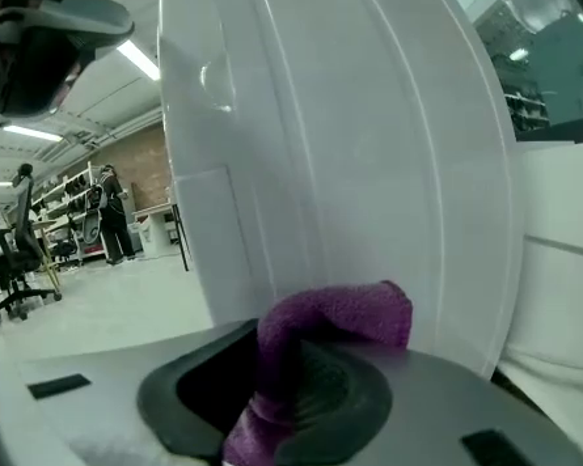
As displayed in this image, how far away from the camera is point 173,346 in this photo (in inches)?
2.50

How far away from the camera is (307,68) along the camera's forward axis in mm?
98

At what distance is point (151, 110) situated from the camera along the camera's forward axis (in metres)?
2.86

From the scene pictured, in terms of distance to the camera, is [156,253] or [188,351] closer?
[188,351]

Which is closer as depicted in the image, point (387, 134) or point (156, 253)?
point (387, 134)

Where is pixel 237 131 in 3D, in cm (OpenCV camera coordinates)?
(-3.1, -5.9, 10.4)

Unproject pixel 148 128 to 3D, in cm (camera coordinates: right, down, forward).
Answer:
(-280.1, -204.8, 303.8)

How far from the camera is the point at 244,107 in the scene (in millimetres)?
101

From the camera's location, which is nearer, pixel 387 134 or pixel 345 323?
pixel 345 323

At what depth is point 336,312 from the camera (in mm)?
84

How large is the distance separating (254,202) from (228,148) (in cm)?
3.5

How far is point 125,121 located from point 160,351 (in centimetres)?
489.2

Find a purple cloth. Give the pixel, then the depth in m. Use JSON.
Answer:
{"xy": [346, 308], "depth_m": 0.083}

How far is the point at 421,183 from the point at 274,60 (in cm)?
12.1

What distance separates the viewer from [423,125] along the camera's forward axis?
108 millimetres

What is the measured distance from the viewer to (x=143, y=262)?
2.04 m

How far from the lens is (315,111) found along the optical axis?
0.10 meters

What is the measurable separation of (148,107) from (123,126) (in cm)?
63.1
